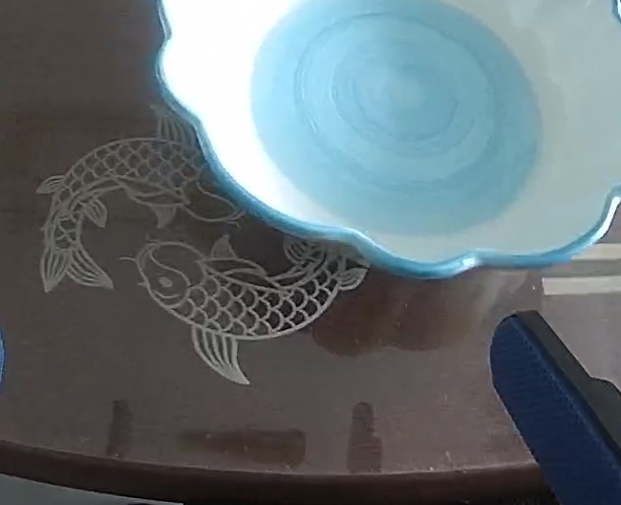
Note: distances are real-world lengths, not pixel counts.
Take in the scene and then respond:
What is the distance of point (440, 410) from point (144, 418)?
0.304 ft

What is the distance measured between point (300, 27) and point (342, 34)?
0.67 inches

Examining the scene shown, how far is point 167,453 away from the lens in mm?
170

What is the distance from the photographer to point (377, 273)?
198mm

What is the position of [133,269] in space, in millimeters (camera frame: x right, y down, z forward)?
(-58, 6, 189)

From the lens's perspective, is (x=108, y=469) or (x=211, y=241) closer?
(x=108, y=469)

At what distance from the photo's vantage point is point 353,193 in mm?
196

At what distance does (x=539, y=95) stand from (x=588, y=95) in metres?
0.023

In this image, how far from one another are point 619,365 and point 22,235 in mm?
219

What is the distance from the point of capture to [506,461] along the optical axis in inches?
7.06

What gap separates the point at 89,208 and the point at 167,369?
0.207ft

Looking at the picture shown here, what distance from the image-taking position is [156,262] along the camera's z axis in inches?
7.50

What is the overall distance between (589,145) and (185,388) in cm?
15.8

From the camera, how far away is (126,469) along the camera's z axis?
0.549 ft

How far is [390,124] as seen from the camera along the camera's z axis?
20.7cm

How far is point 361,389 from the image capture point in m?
0.183

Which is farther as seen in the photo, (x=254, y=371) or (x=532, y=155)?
(x=532, y=155)

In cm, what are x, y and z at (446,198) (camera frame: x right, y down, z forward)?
(4.7, -1.8, 19.9)

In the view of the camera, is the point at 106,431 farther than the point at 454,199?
No

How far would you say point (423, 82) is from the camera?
0.215 metres

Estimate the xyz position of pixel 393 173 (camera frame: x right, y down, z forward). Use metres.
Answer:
(0.029, -0.026, 0.200)
